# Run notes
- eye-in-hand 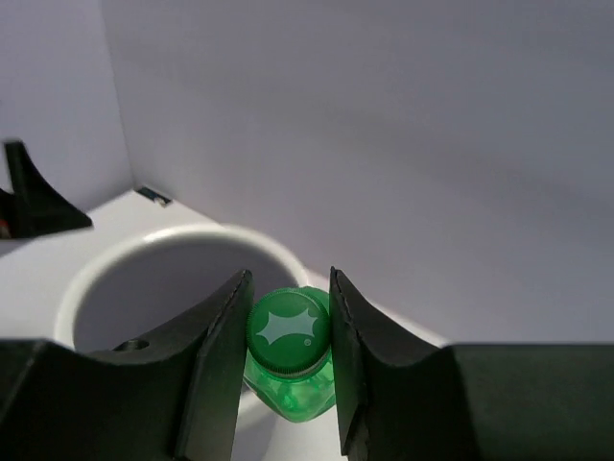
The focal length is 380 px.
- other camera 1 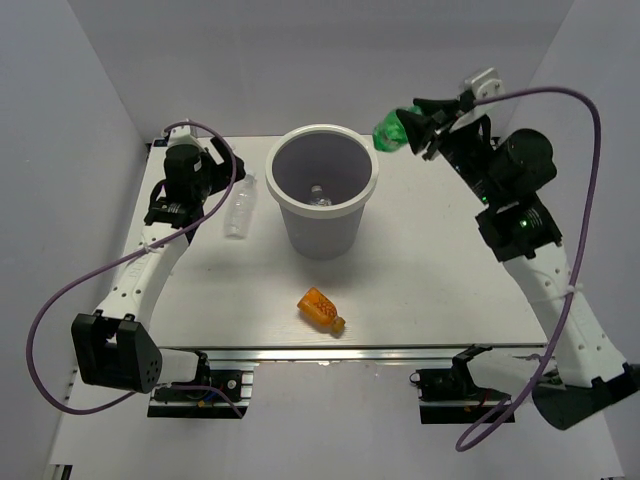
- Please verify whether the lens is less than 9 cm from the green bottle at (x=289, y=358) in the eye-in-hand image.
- No
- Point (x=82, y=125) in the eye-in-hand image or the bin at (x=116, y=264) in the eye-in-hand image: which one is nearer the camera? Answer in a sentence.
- That's the bin at (x=116, y=264) in the eye-in-hand image.
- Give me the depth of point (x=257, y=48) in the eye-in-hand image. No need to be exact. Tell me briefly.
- Looks like 63 cm.
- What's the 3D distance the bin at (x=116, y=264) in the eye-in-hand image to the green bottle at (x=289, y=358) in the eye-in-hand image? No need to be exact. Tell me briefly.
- 36 cm or so.
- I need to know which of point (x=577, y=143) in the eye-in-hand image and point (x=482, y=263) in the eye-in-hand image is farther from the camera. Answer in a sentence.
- Point (x=482, y=263) in the eye-in-hand image sits farther back.
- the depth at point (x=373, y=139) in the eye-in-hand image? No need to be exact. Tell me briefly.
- About 60 cm from the camera.
